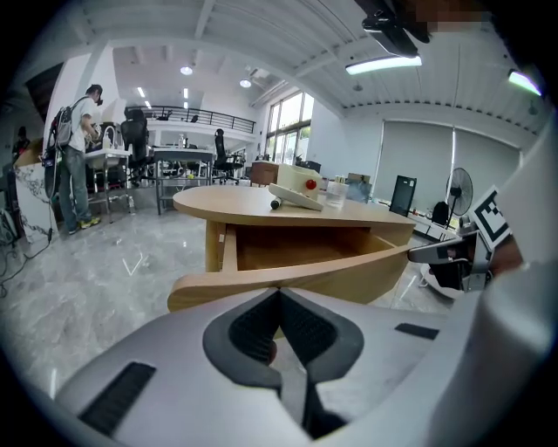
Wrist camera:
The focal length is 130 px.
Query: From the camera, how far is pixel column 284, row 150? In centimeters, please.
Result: 552.8 cm
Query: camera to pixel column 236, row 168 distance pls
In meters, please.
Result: 2.684 m
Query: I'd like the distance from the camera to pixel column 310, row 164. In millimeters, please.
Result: 3414 mm
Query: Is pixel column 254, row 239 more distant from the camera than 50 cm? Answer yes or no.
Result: no
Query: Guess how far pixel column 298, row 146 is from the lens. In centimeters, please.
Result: 496.2 cm
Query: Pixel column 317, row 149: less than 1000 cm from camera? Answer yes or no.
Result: yes
